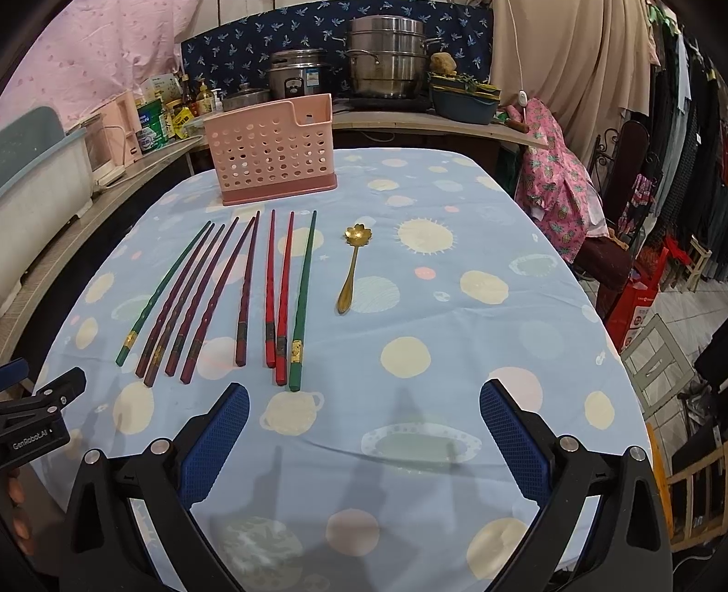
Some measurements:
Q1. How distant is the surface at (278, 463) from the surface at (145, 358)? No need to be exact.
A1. 16 centimeters.

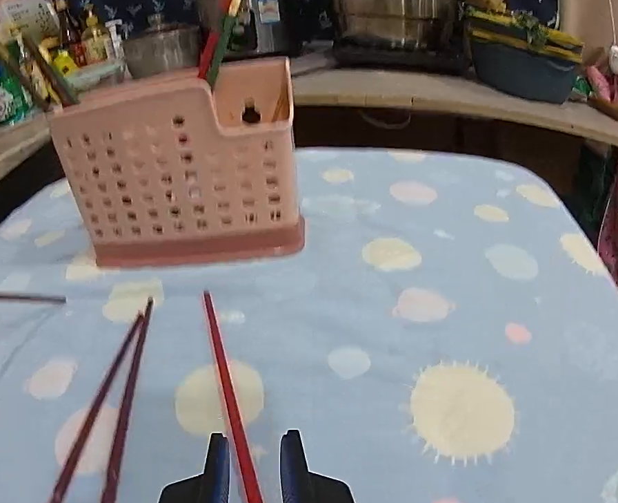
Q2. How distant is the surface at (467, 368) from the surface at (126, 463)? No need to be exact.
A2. 21 centimeters.

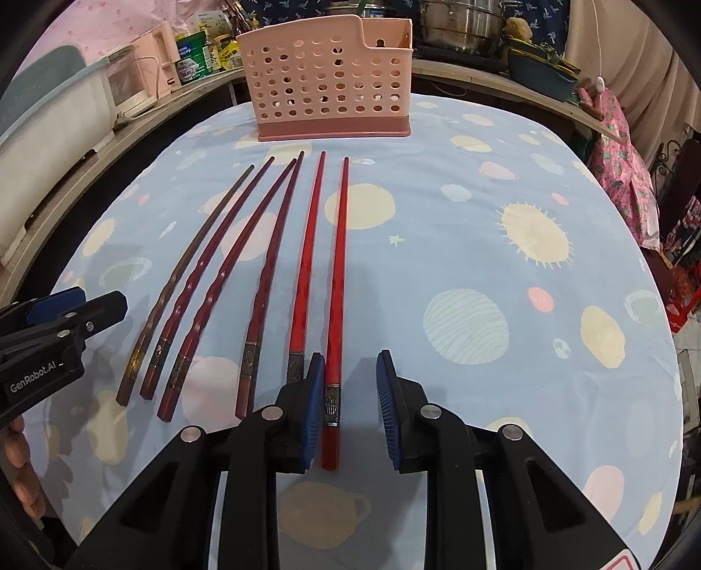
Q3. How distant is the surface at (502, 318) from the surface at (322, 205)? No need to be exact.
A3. 15 centimeters.

